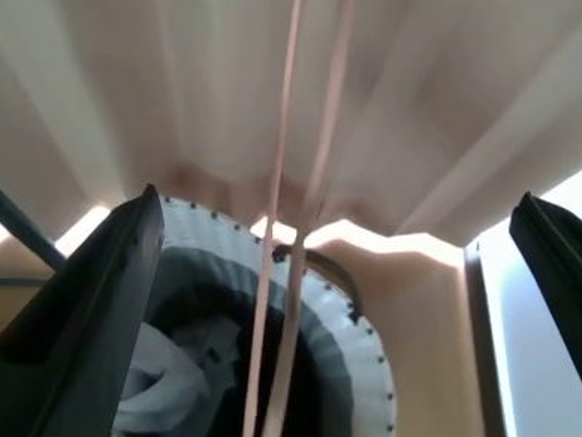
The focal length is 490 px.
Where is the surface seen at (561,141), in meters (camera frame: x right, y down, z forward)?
(0.423, -0.120, 0.743)

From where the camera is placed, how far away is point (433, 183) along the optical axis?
913mm

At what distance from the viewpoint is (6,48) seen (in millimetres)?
533

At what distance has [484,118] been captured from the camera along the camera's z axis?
711mm

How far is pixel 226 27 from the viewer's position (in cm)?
53.2

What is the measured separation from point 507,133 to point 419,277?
50.7 cm

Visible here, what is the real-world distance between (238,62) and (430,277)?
78.4 centimetres

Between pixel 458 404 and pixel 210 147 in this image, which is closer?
pixel 210 147

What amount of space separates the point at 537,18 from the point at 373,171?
0.396m

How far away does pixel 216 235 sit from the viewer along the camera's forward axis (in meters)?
0.698

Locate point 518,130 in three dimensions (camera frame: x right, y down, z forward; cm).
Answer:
(34.8, -13.4, 73.2)

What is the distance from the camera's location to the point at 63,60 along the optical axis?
56.0 cm

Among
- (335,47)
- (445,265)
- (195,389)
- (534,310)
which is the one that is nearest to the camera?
(335,47)

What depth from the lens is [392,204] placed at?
1006mm

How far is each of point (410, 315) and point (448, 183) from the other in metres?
0.373

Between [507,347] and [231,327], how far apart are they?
0.593 meters

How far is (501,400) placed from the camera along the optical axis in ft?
3.360

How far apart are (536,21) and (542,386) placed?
0.699 metres

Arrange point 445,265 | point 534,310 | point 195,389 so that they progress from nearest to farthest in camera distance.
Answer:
point 195,389 → point 534,310 → point 445,265

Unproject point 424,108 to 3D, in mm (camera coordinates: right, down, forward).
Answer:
(192, -158, 696)

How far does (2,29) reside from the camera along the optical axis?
50.5 centimetres

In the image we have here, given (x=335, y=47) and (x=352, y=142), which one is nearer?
(x=335, y=47)

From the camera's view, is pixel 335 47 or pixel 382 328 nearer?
pixel 335 47
